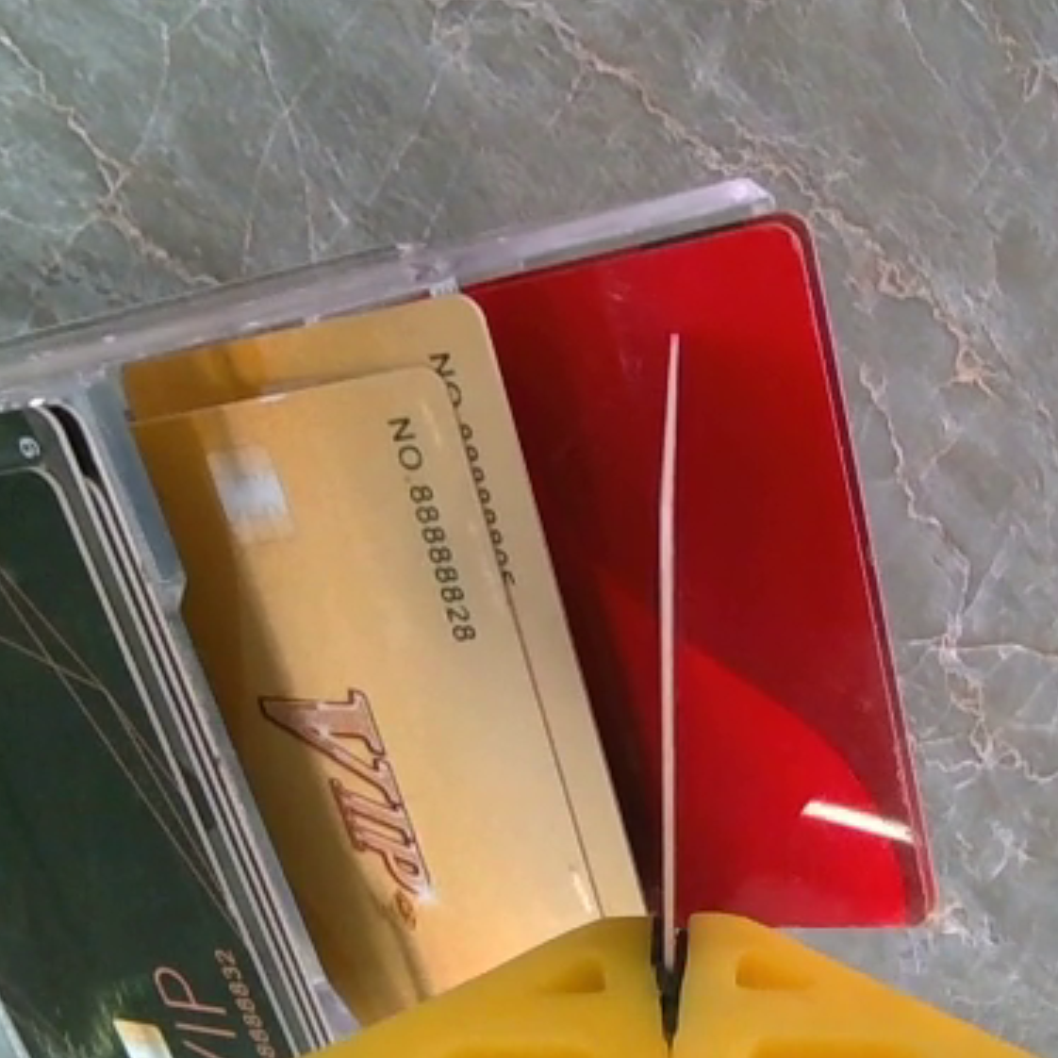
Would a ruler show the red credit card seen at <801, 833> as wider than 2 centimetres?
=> Yes.
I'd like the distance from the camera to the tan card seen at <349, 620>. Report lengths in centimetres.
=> 12.1 centimetres.
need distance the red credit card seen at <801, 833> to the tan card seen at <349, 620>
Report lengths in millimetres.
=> Just about 57 millimetres.
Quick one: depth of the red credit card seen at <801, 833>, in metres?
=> It's 0.129 metres away.
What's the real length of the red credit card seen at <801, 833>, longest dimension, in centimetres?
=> Probably 7.9 centimetres.
